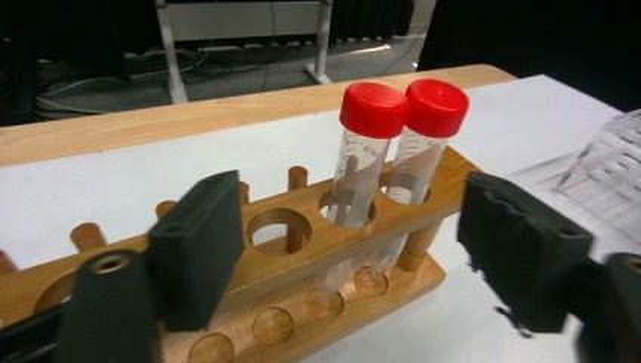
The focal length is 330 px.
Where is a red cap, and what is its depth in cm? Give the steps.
Position in the image: (375, 103)
Opposite edges: (342, 104), (406, 116)
Apparent size = √((406 - 342)² + (116 - 104)²) = 65 px
True size ≈ 2.0 cm
Distance from the camera = focal length × true size / apparent size = 330 × 2.0 / 65 = 10.2 cm
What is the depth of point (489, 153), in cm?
32.8
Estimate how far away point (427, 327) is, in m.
0.19
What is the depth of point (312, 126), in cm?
33.2
